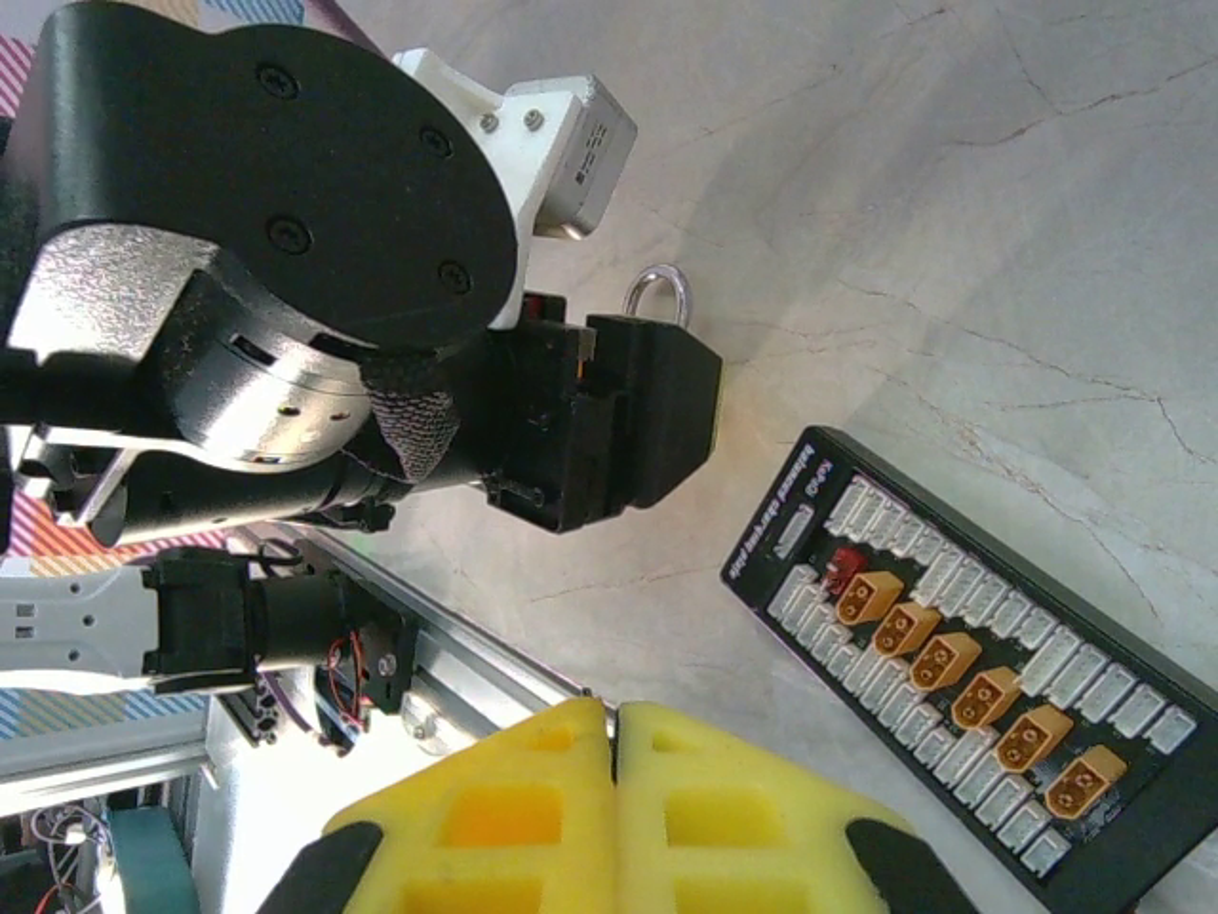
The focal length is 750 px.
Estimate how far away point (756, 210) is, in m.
0.292
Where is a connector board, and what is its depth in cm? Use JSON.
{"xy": [1055, 732], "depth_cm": 18.5}
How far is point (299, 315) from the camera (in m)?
0.100
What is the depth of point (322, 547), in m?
0.575
